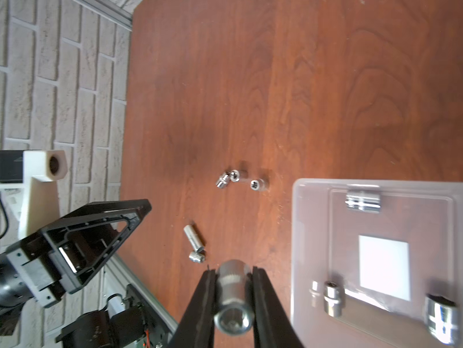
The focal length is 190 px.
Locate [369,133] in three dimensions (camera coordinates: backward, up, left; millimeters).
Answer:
(-184, 36, -133)

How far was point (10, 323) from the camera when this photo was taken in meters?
0.204

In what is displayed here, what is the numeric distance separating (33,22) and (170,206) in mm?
607

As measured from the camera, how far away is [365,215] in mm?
184

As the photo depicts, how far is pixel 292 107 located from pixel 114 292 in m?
0.695

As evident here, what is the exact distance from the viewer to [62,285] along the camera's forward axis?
201mm

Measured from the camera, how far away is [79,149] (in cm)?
61.2

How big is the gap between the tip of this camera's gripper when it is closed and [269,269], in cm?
17.7

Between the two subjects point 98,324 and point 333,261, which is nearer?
point 333,261

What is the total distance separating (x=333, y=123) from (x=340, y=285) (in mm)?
155

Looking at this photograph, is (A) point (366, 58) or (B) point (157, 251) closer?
(A) point (366, 58)

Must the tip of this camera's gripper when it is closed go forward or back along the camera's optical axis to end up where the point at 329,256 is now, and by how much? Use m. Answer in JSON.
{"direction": "forward", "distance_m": 0.108}

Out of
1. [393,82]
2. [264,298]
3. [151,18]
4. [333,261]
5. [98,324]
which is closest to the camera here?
[264,298]

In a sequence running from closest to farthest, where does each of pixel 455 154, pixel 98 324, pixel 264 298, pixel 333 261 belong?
pixel 264 298 < pixel 455 154 < pixel 333 261 < pixel 98 324

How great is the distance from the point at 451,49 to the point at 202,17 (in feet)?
1.170

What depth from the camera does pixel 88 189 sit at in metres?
0.639

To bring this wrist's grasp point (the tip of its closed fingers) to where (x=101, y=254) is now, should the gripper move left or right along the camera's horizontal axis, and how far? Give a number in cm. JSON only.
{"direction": "left", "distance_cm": 14.3}

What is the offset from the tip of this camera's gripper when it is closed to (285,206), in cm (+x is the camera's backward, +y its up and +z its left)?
(-14.3, 1.2, -6.4)

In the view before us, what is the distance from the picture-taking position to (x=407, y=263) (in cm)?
16.4

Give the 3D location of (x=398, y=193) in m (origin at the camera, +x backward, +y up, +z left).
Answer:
(-0.168, -0.016, -0.146)

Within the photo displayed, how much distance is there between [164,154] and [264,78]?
0.887ft

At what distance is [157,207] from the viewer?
1.472 feet

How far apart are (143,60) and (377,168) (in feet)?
1.906

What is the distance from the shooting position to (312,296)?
0.204 metres

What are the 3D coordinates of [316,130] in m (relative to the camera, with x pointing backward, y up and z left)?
(-0.218, 0.046, -0.095)

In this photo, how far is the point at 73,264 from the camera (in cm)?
19.8

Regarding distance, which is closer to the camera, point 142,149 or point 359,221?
point 359,221
